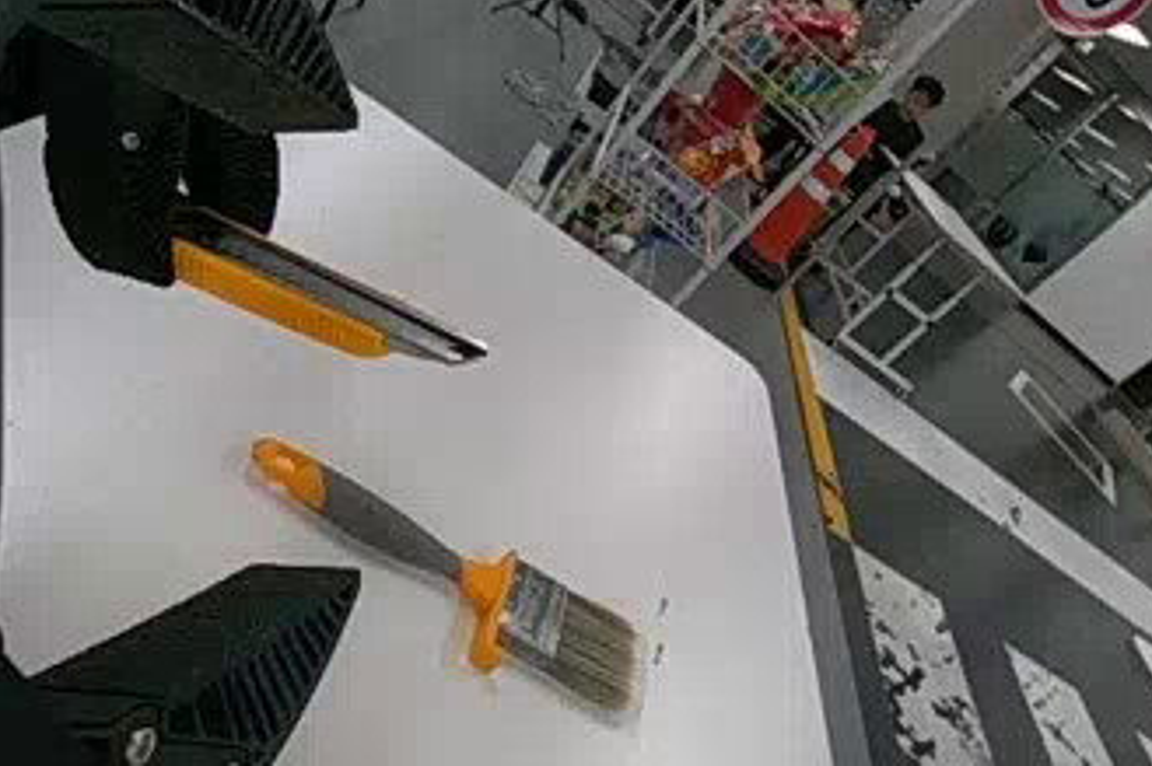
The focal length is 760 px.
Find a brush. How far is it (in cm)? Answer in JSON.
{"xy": [547, 631], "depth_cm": 39.0}
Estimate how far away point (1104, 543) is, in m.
4.27
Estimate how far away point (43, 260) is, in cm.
37.1
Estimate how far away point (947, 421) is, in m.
3.96
